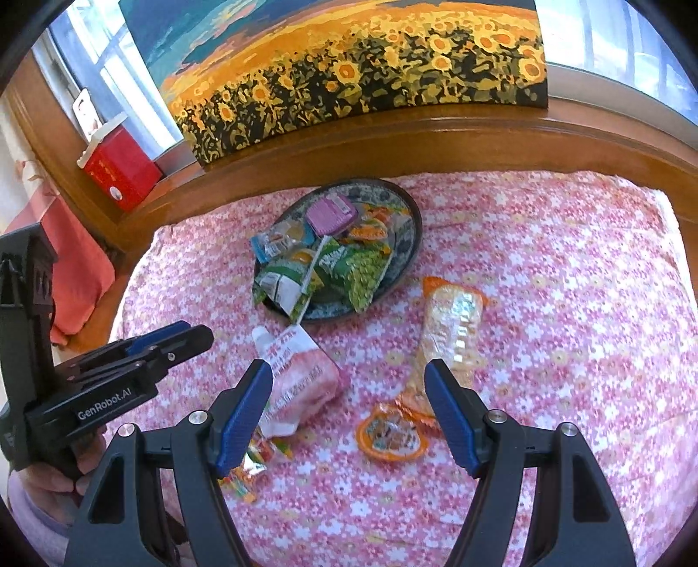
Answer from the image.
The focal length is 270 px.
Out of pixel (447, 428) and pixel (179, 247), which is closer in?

pixel (447, 428)

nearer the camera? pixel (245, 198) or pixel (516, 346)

pixel (516, 346)

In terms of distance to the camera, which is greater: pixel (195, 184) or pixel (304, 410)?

pixel (195, 184)

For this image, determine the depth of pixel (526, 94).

178 millimeters

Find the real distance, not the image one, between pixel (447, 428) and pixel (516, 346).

115 millimeters

